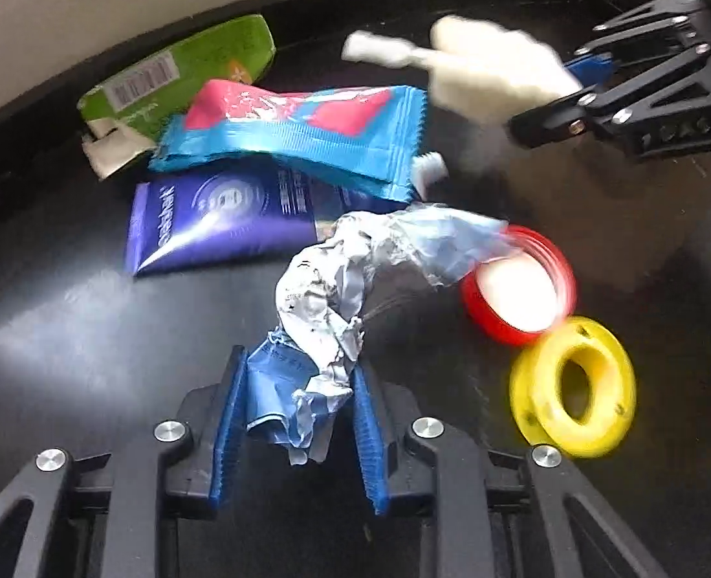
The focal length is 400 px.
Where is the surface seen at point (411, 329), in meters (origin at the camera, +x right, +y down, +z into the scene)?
(0.024, 0.017, 0.168)

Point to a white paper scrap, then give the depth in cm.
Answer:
(109, 151), 17.1 cm

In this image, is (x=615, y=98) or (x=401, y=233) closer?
(x=401, y=233)

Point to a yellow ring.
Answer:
[574,388]

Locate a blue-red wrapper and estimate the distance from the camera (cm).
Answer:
[293,135], 15.3 cm

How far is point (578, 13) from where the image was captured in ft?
1.216

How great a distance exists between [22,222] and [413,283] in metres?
0.221

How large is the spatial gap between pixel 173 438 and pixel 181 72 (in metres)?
0.183

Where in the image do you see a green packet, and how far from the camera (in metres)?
(176,70), 0.168 metres

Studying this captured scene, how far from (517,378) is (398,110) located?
12.3cm

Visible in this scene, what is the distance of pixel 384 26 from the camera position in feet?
0.869

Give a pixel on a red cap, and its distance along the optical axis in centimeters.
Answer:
(519, 290), 16.1 centimeters

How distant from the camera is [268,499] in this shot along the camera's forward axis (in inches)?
5.23

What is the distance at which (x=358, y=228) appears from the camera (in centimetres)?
11.5

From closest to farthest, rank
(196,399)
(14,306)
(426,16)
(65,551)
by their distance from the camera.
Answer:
(65,551), (196,399), (14,306), (426,16)

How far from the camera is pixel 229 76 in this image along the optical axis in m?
0.186

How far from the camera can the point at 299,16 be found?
0.223 meters

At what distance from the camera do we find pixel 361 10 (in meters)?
0.244

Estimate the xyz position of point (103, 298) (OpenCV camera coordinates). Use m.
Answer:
(-0.117, 0.006, 0.159)

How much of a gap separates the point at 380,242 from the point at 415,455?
6.1 cm

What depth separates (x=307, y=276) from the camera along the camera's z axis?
110mm

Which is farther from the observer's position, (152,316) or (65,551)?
(152,316)

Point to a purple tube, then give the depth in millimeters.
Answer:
(215, 219), 170 millimeters
